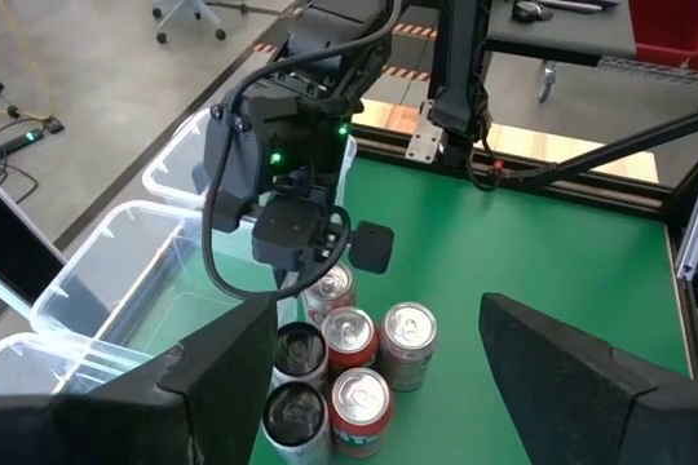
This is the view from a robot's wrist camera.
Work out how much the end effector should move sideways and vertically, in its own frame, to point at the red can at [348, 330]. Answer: Left 0.5 cm, down 18.1 cm.
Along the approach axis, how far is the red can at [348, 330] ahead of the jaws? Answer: Around 27.4 cm.
